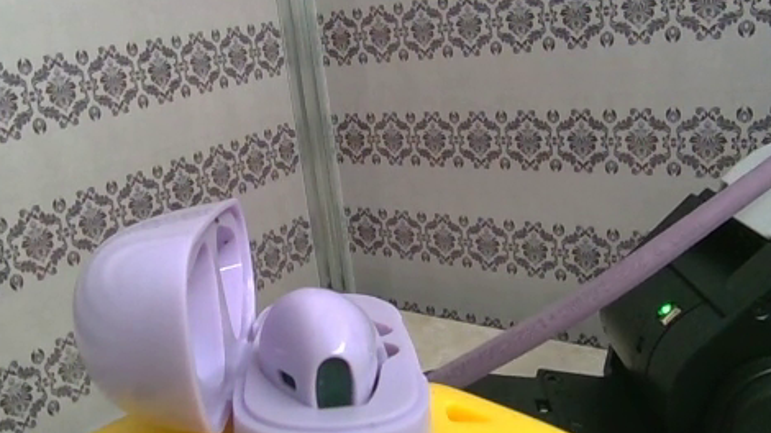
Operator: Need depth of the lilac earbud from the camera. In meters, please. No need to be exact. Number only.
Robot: 0.07
